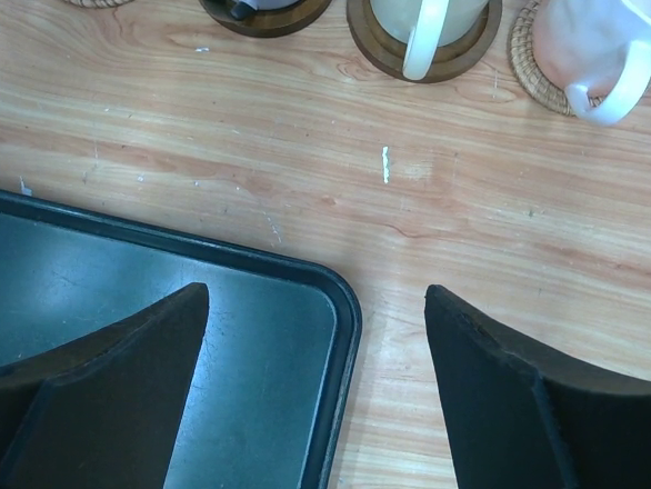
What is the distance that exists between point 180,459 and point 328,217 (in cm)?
18.9

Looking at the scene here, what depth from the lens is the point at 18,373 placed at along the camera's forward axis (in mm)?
74

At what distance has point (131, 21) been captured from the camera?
0.312m

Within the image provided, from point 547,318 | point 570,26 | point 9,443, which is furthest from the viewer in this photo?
point 547,318

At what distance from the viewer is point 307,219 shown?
0.300 m

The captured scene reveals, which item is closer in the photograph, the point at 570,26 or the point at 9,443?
the point at 9,443

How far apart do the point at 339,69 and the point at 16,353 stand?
11.67 inches

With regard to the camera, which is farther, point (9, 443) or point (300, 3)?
point (300, 3)

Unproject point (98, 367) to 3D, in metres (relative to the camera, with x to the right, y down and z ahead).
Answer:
(-0.043, 0.023, 0.082)

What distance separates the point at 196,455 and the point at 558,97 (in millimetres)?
349

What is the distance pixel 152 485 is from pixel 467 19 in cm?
29.4

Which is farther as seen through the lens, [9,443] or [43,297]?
[43,297]

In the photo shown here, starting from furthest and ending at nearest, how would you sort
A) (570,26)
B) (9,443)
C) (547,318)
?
(547,318)
(570,26)
(9,443)

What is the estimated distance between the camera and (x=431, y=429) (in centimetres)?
28.8

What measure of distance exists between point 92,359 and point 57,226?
0.257 meters

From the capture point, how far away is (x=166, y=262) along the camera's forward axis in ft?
0.973

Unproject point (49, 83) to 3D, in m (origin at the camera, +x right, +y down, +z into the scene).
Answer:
(-0.198, -0.115, 0.309)

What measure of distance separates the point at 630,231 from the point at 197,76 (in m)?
0.327

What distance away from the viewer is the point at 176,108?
307 mm

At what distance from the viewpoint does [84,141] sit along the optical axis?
30.5cm

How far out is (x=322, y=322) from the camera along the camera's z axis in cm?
29.3

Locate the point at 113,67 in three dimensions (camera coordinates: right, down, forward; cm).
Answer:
(-15.2, -12.8, 31.0)

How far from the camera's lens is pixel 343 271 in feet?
0.974
